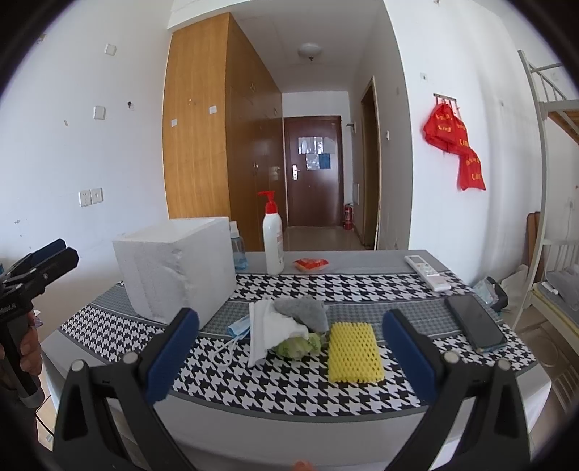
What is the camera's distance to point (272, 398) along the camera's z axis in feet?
0.710

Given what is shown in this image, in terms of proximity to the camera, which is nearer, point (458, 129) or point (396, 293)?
point (396, 293)

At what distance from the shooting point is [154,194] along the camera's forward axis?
4.805 feet

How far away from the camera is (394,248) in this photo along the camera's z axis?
5.475 ft

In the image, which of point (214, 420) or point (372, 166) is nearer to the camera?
point (214, 420)

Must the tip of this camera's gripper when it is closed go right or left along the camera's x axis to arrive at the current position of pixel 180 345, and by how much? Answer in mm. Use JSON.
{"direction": "left", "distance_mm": 50}

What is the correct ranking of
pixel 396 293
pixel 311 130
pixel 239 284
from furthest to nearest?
pixel 311 130 > pixel 239 284 > pixel 396 293

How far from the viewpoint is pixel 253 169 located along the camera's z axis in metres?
2.087

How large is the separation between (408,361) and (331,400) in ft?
0.613

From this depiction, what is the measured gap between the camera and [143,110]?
1164 mm

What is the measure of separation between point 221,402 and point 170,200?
5.851ft

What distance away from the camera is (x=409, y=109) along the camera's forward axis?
3.571ft

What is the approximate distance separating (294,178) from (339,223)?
1163mm

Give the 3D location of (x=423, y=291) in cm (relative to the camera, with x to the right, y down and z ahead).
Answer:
(29.0, 9.8, 41.3)

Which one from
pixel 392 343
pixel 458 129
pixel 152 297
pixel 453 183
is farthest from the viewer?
pixel 453 183

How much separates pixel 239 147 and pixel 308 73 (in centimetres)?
211.1

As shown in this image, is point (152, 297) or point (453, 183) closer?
point (152, 297)

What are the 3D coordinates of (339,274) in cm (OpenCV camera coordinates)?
(11.9, 6.8, 52.5)

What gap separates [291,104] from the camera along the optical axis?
3.475 m

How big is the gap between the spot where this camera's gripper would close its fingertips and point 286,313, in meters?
0.209

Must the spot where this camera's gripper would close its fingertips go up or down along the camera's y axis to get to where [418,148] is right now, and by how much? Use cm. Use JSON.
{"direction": "up", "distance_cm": 67.4}

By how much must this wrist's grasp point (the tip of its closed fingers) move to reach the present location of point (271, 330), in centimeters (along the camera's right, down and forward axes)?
(-2.6, 7.4, 14.8)

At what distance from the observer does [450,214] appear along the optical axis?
1258 mm

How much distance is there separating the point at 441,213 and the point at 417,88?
35.04 inches

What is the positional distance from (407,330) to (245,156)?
200.4cm

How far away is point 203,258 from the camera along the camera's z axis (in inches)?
13.93

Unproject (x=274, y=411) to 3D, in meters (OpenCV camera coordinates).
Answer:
(-0.018, 0.185, 0.198)
